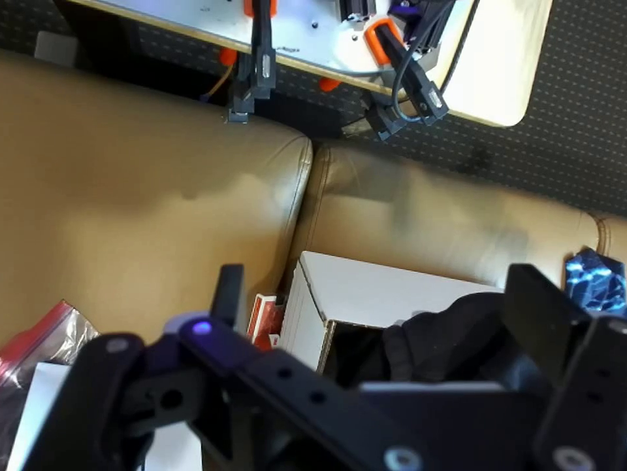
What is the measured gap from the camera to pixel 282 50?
535 mm

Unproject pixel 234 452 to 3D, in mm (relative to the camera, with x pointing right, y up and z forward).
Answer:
(-17, -46, 100)

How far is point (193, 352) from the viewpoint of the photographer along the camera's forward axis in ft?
0.349

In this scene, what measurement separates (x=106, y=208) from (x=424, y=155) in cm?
87.2

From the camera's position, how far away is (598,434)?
0.078 meters

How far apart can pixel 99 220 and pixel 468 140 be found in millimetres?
1008

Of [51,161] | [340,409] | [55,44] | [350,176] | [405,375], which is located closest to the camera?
[340,409]

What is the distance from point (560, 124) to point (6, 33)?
4.616 feet

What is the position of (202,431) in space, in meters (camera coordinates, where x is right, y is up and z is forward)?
(-0.026, -0.046, 0.111)

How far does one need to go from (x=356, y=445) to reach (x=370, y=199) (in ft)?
2.552

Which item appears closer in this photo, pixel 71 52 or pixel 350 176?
pixel 350 176

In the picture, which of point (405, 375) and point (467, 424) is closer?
point (467, 424)

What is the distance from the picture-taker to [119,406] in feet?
0.297

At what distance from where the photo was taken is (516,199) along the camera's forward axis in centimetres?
92.4

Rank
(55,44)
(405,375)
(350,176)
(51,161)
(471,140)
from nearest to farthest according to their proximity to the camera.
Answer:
(405,375) → (51,161) → (350,176) → (55,44) → (471,140)

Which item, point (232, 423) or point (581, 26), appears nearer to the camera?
point (232, 423)

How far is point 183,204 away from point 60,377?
0.975 ft

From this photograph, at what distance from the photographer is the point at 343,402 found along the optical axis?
0.086 m

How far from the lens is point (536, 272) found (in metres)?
0.152

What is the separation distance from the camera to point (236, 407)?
0.308ft

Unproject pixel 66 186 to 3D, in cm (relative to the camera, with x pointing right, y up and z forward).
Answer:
(-36.0, 7.2, 67.9)

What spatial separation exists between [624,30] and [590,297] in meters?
0.936

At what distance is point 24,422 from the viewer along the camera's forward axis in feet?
1.906
